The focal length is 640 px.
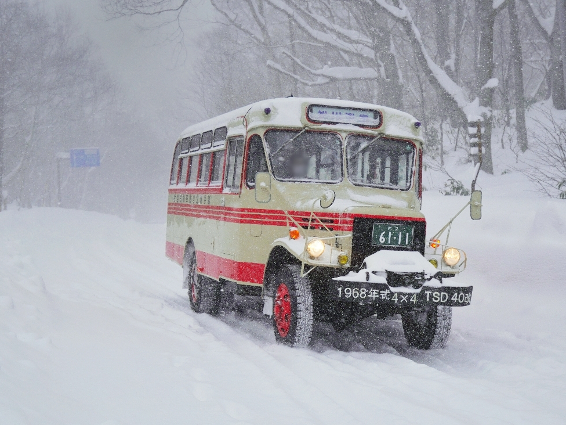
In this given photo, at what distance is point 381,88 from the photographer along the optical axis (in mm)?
21176

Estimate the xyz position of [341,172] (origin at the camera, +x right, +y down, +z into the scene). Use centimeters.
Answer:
(73, -51, 807)

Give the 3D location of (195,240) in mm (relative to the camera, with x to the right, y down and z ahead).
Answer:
(-1470, 471, 10682)

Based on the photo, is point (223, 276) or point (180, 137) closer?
point (223, 276)

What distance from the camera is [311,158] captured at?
26.5 feet

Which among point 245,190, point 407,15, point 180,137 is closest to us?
point 245,190

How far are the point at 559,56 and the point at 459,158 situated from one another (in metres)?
5.79

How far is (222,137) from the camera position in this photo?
9.53 metres

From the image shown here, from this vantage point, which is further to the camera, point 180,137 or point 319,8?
point 319,8

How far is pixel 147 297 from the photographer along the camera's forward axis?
36.4ft

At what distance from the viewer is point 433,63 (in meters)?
18.2

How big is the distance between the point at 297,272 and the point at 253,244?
3.90 ft

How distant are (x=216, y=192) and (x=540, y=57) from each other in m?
41.3

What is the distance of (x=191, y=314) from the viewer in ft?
32.4

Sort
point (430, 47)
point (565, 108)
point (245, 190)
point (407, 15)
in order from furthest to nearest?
point (430, 47)
point (565, 108)
point (407, 15)
point (245, 190)

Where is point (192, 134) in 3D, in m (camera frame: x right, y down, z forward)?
(-1.61, -1.39, 11.42)

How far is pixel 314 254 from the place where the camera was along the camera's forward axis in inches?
267

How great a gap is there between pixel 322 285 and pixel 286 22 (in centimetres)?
2672

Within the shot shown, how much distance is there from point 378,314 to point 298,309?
3.22 feet

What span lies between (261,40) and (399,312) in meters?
19.0

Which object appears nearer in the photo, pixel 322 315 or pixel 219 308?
pixel 322 315

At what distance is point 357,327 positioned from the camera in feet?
29.6

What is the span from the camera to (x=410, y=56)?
3962 centimetres
